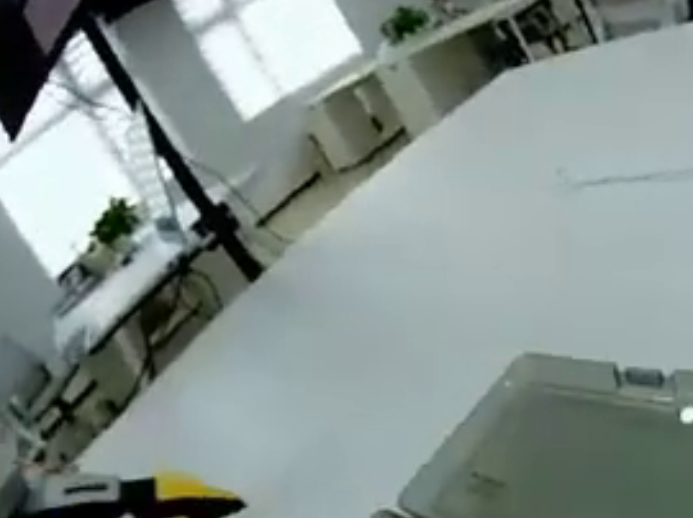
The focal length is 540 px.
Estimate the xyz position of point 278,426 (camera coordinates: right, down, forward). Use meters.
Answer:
(-0.063, 0.142, 0.455)

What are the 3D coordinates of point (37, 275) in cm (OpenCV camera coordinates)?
(-271.1, 9.4, 415.7)

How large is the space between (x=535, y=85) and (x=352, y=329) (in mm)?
662

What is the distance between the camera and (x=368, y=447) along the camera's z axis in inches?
14.20

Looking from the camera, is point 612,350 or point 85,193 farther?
point 85,193

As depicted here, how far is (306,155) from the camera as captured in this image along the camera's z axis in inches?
205.42

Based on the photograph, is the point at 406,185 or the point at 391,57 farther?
the point at 391,57

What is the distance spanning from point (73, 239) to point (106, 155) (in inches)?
30.31

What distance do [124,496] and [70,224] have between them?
469.3cm

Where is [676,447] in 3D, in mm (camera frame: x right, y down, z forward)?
(136, 81, 189)

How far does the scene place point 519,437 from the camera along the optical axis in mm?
250

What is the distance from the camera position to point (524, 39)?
371.4 centimetres

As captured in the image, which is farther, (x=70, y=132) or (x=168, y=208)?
(x=70, y=132)

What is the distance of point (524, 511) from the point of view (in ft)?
0.69

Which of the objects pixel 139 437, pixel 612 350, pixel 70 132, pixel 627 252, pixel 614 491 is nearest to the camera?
pixel 614 491

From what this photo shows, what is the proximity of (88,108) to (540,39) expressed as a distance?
383.2cm

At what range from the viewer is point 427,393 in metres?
0.37

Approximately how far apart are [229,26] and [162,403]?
4.91 m

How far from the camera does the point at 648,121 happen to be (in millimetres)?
532

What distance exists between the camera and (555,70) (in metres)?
0.96

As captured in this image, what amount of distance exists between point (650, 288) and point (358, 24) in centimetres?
561.4

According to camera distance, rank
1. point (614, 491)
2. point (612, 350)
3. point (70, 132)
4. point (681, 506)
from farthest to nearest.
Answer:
point (70, 132)
point (612, 350)
point (614, 491)
point (681, 506)

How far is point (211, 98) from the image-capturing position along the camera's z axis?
483.3cm
